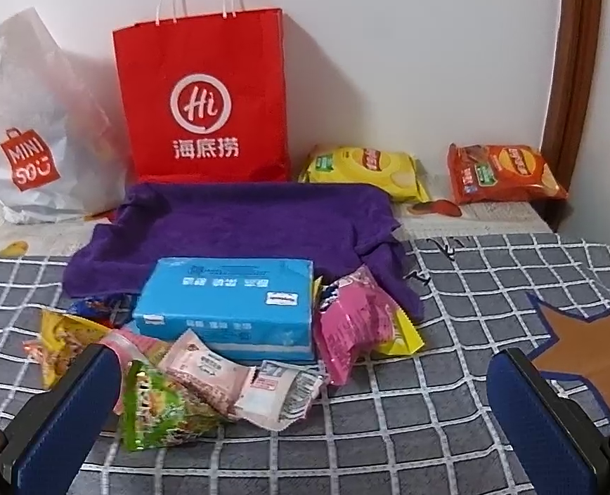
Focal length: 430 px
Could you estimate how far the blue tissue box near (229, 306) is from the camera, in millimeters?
358 mm.
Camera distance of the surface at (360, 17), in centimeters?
57.1 cm.
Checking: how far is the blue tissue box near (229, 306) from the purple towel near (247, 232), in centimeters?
20.7 cm.
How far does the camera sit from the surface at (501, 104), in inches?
25.4 in.
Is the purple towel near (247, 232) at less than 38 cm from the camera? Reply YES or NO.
NO.
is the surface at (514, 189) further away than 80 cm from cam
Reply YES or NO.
NO.
